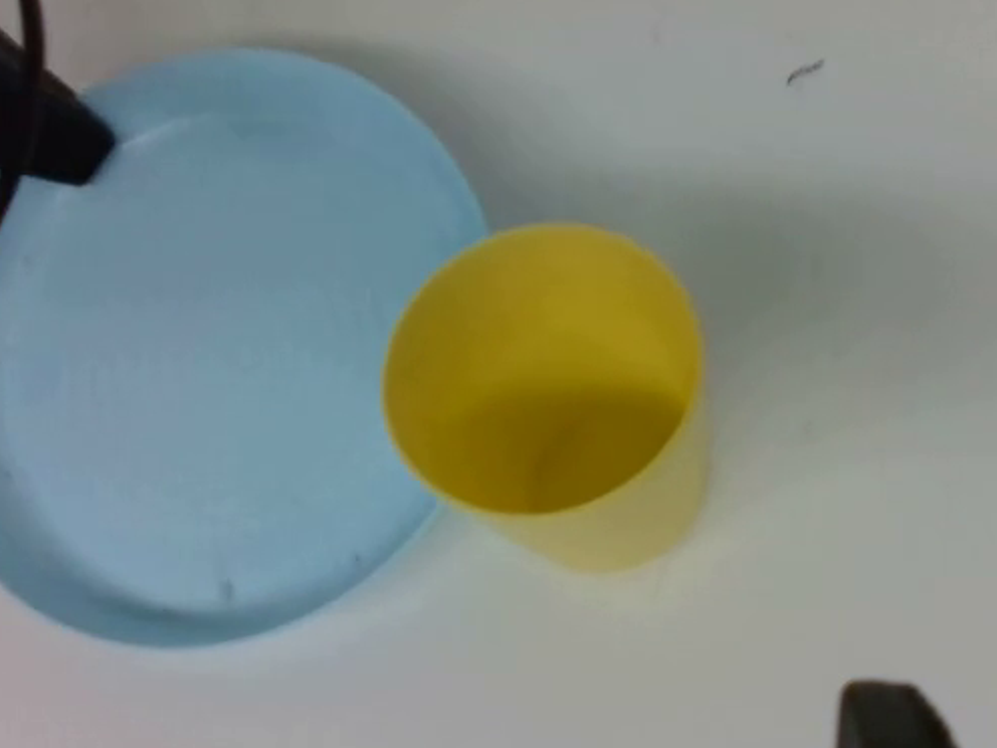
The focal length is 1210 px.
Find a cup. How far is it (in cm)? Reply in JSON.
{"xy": [543, 364], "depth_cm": 34.2}
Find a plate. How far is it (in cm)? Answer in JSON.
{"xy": [202, 336], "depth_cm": 40.6}
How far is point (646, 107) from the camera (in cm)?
40.5
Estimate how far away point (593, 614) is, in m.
0.346
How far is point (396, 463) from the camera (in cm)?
37.4
